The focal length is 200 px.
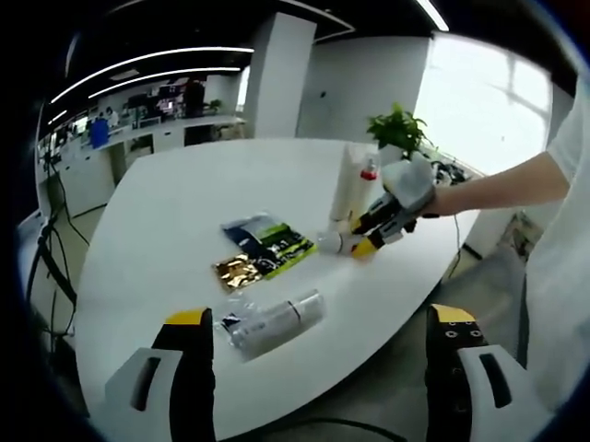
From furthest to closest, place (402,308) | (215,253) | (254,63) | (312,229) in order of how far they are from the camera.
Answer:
(254,63) > (312,229) > (215,253) > (402,308)

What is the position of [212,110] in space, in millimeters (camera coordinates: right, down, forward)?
(-1840, -2105, 2692)

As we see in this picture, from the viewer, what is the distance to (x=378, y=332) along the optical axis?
22.7cm

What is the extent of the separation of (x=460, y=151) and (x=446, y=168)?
39.09 inches

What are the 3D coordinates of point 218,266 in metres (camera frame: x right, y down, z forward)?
(-0.152, 0.062, 0.276)

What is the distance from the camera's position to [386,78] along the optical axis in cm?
194.2

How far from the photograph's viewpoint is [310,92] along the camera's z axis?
115.66 inches

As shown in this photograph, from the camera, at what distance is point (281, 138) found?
1.17 meters

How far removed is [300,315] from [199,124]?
254.6 centimetres

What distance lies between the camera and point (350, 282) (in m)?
0.30

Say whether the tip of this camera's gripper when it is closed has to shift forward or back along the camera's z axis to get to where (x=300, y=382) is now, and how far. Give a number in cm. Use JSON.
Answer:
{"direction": "forward", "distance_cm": 3.8}

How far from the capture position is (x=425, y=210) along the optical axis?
0.936ft

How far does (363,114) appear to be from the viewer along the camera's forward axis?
2430 mm

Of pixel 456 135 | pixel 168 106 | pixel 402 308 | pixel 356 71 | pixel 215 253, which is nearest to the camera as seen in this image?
pixel 402 308

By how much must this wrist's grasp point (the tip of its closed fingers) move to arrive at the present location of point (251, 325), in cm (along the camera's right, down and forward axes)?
(-6.7, 5.8, 6.2)

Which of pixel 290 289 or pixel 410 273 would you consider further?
pixel 410 273

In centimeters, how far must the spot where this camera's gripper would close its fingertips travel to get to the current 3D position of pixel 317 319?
13.3

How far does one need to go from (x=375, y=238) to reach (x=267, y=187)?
343 mm

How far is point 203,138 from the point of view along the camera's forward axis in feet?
8.49

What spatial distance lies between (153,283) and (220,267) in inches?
4.76

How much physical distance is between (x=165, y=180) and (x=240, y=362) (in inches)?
23.22

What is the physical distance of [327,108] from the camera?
2.82 meters

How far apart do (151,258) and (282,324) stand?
26.0 centimetres

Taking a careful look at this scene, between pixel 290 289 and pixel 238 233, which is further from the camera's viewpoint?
pixel 238 233

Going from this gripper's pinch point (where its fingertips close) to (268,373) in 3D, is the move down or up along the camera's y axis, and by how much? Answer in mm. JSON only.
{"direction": "down", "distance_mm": 111}

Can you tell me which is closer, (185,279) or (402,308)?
(185,279)

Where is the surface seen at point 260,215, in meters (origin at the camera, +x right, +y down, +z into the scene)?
(-0.116, -0.023, 0.407)
